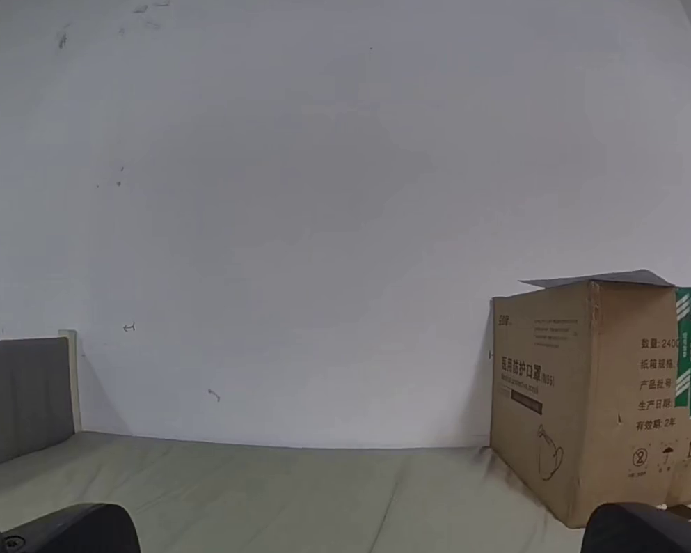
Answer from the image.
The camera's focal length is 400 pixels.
**What's the range from the camera to the point at (321, 233)?
(1) 729 cm
(2) 129 cm
(3) 410 cm
(4) 230 cm**
2

**What depth would a depth sensor at the camera report for the point at (541, 127)?
(1) 22 cm
(2) 131 cm
(3) 72 cm
(4) 40 cm**
2

**Give the depth of the point at (412, 400) relative to the camera.
(1) 80 cm
(2) 121 cm**
2

**How far is the point at (412, 400) from the point at (589, 66)?
(1) 156 cm
(2) 82 cm**
1

**Depth of the point at (257, 404) from the viewer?
(1) 123 cm
(2) 243 cm**
1

